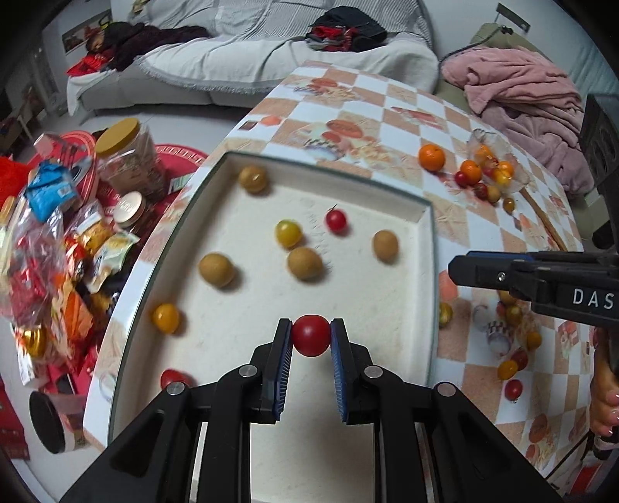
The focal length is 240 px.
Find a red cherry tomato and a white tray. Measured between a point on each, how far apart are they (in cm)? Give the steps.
Red cherry tomato: at (310, 335), depth: about 11.0 cm
White tray: at (430, 270), depth: about 17.8 cm
Difference across the image: about 10.2 cm
Depth difference = 17.8 - 11.0 = 6.8 cm
Distance = sqrt(difference across the image^2 + depth difference^2) = sqrt(10.2^2 + 6.8^2) = 12.3 cm
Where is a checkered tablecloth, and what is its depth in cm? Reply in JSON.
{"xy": [348, 100], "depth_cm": 33.6}
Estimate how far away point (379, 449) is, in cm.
4.9
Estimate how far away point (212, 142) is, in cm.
102.7
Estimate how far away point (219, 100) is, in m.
0.92
